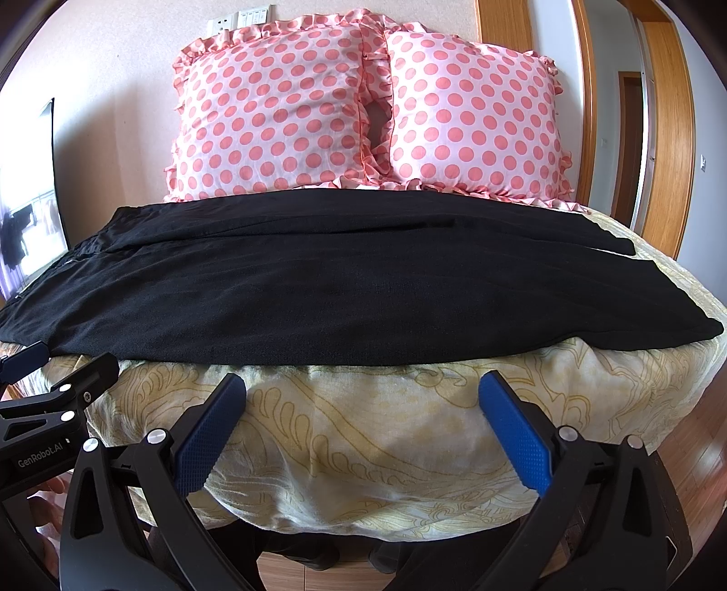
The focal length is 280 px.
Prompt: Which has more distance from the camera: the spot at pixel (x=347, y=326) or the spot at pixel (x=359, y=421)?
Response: spot at pixel (x=347, y=326)

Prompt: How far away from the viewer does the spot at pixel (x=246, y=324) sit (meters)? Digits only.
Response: 0.144

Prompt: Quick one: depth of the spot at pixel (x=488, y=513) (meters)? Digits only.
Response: 0.096

